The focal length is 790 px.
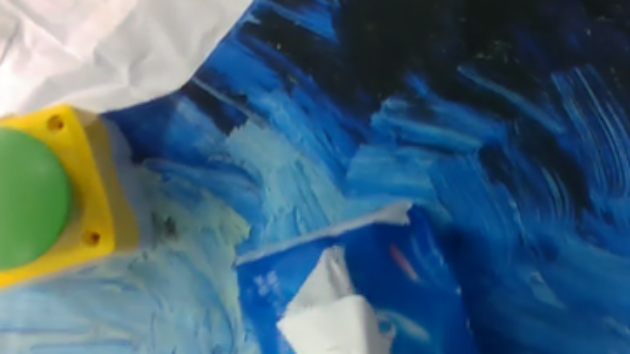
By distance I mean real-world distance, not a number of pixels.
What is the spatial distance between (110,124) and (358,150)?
0.407ft

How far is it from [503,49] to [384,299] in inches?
5.81

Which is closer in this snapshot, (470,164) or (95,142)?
(95,142)

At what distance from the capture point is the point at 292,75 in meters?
0.415

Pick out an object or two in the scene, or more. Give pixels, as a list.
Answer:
- white napkin [335,326]

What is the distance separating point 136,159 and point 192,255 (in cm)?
5.8

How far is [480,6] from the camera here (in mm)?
408

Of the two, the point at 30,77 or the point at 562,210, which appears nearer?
the point at 562,210

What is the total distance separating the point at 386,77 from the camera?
41.0 cm

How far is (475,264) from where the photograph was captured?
39.8 centimetres

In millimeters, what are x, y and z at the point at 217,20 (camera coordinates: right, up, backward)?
(-51, 82, -419)

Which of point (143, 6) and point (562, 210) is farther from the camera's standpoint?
point (143, 6)

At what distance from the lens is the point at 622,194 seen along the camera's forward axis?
15.52 inches

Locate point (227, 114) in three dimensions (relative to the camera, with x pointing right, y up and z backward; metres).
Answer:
(-0.045, 0.033, -0.416)

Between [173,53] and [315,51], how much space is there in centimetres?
7.4

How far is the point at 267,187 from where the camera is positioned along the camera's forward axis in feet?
1.349

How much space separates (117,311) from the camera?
0.412 meters

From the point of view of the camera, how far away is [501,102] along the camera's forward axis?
40.3cm
